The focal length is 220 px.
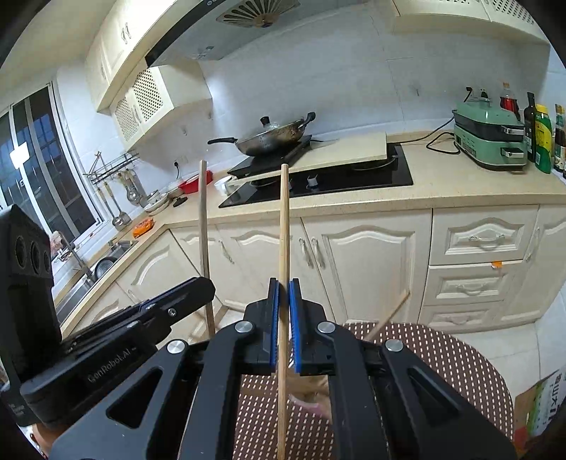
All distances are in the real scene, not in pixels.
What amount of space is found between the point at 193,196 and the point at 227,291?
63.1cm

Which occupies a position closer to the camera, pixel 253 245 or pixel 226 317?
pixel 253 245

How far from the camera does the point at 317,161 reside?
707 millimetres

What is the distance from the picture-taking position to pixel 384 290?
71.9 centimetres

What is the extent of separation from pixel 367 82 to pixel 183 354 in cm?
108.8

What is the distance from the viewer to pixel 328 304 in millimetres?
909

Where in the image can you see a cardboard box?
(541, 407)

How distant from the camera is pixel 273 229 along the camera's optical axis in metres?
0.757

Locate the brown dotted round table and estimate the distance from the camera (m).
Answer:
[442,357], 0.233 m

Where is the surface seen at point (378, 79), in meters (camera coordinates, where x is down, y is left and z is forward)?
(-0.678, -0.430, 0.736)

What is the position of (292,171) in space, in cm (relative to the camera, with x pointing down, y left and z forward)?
(-20.2, -3.4, 72.5)

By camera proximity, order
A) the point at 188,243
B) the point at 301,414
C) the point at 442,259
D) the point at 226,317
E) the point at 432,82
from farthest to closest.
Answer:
1. the point at 226,317
2. the point at 188,243
3. the point at 432,82
4. the point at 442,259
5. the point at 301,414

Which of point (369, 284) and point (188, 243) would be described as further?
point (188, 243)

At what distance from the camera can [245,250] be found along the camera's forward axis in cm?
89.9

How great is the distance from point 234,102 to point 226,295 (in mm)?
1148

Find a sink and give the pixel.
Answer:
(79,291)

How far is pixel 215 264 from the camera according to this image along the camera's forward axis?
42.59 inches

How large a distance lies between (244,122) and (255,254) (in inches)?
30.68

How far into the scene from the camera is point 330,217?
2.064ft

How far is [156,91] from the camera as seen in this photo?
2.806 ft
